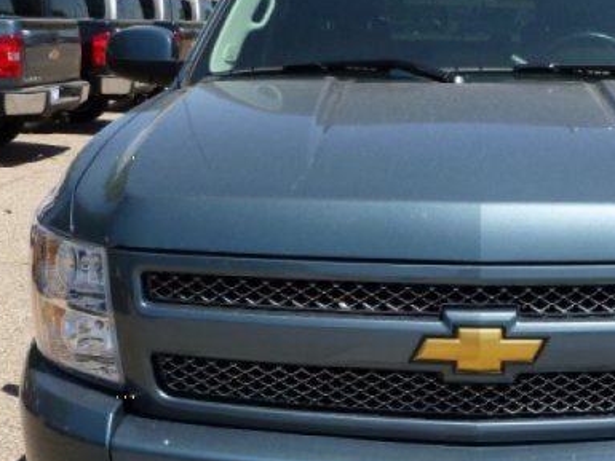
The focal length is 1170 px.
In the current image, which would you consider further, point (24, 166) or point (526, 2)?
point (24, 166)

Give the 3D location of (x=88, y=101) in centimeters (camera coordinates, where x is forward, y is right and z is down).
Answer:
(1629, -291, -172)

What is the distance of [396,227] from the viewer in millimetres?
2245

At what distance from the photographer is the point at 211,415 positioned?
7.78ft

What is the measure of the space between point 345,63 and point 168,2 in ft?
64.9

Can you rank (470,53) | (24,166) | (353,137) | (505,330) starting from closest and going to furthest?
(505,330) → (353,137) → (470,53) → (24,166)

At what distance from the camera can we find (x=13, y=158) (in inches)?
523

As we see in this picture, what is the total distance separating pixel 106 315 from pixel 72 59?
37.8 feet

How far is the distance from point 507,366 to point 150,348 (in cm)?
72

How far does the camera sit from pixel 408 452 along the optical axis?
7.37 feet

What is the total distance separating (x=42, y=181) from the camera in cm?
1148

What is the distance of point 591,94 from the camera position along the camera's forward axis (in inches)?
121

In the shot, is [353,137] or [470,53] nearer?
[353,137]

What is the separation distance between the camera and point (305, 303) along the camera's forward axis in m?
2.29

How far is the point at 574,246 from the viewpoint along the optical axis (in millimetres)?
2201

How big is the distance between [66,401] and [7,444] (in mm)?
1995

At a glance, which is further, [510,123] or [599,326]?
[510,123]

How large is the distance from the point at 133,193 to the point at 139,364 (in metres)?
0.35

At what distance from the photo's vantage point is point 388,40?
3.61m

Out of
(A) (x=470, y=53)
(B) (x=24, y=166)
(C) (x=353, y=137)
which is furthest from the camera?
(B) (x=24, y=166)

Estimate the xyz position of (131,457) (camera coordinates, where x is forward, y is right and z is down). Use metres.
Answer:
(2.34, -0.35, 0.45)

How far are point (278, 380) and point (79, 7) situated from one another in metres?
14.9

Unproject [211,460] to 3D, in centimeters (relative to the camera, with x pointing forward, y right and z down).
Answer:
(228, -19, 45)
